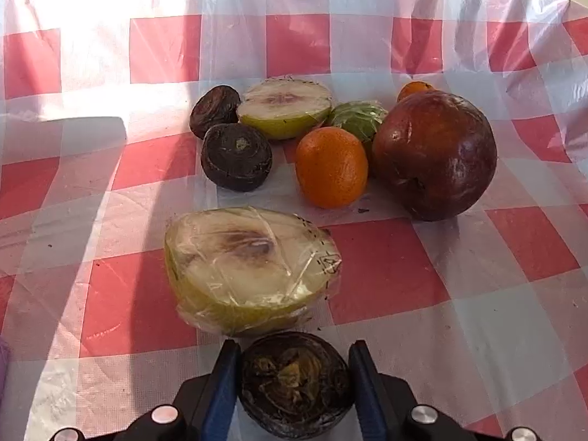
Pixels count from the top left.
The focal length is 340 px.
With focus locked on the dark shrivelled fruit located at (296, 389), does the orange located at (330, 157) sit behind the focus or in front of the focus? Format: JSON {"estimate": "behind the focus"}
If a sonar at the camera pinged, whose echo would come back first, the orange located at (330, 157) or the dark shrivelled fruit located at (296, 389)? Format: JSON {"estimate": "the dark shrivelled fruit"}
